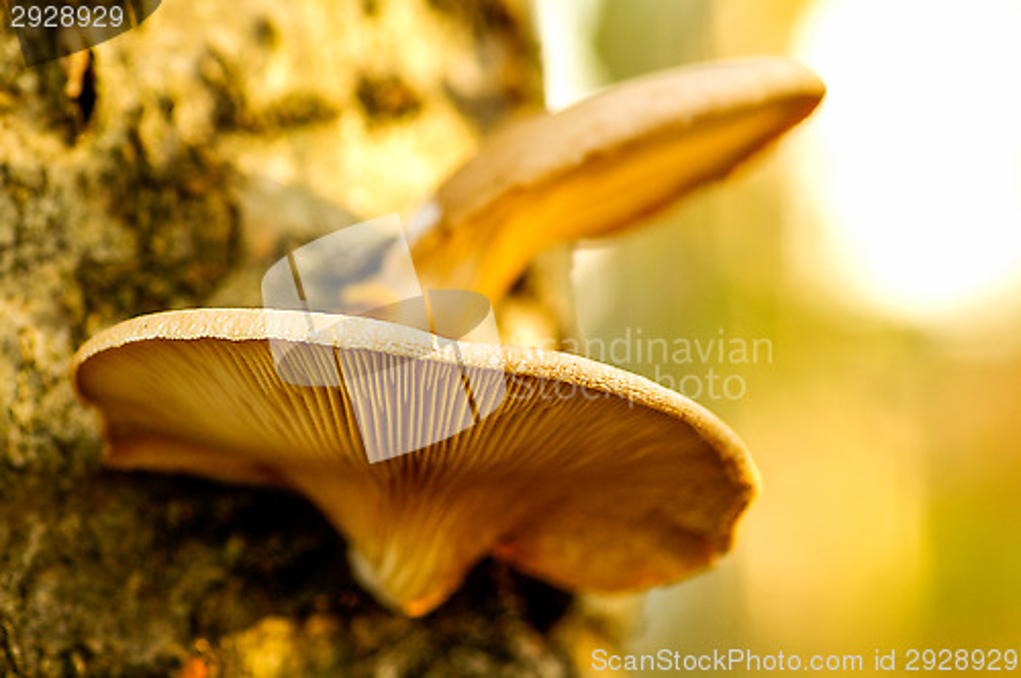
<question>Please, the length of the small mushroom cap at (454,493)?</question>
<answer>6.0 cm</answer>
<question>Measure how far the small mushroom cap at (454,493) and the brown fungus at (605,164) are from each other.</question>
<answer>3.6 cm</answer>
